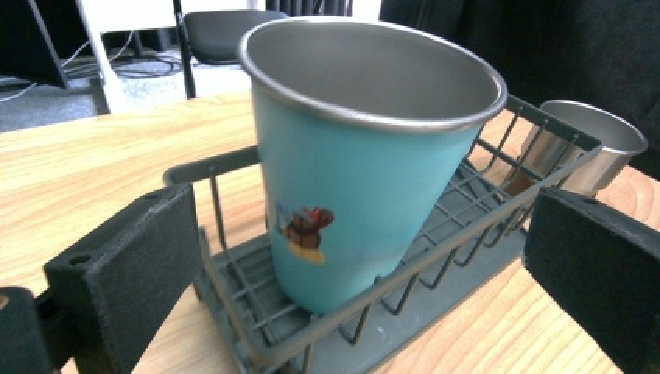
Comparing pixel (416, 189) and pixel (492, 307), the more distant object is pixel (492, 307).
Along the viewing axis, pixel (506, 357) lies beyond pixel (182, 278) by 0.122 m.
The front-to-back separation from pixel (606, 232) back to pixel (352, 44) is 0.079 m.
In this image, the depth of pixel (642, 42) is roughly 0.948 m.
